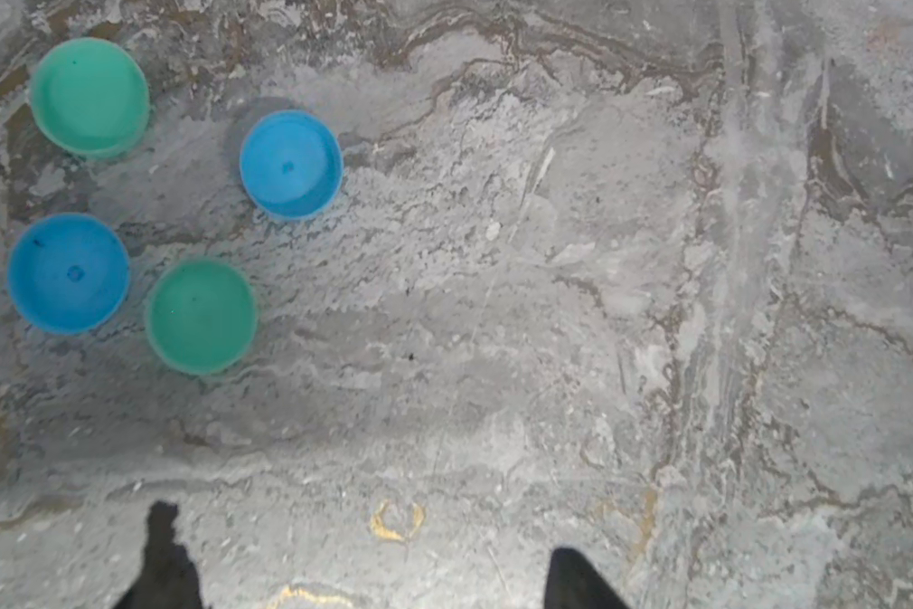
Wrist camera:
[request] To head to the teal round plastic cap at (87,85), should the blue cap at (69,274) move down or up in the image?
[reply] up
[request] is the gripper left of the teal round plastic cap at (87,85)?
[reply] no
[request] Keeping the gripper fixed, which way in the image must the blue cap at (69,274) be moved to line up with it: left or right?
[reply] right
[request] Suppose the gripper extends 100 mm forward. Do the fingertips end up beyond the point level with the blue cap at (69,274)?
[reply] yes
